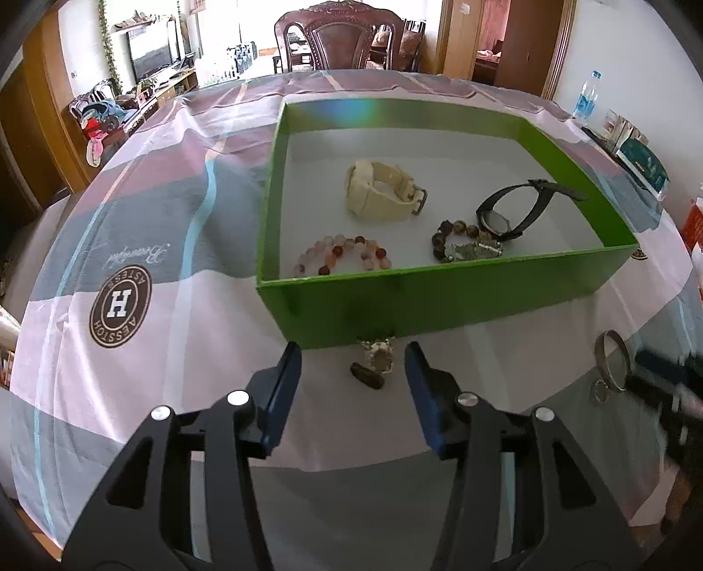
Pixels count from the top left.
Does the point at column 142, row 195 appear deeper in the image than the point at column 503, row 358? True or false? True
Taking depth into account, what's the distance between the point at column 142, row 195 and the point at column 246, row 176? 15.2 cm
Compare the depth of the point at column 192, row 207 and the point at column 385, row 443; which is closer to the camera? The point at column 385, row 443
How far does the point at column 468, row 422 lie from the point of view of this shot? 6.6 cm
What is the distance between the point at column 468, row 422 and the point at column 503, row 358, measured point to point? 11.1 cm
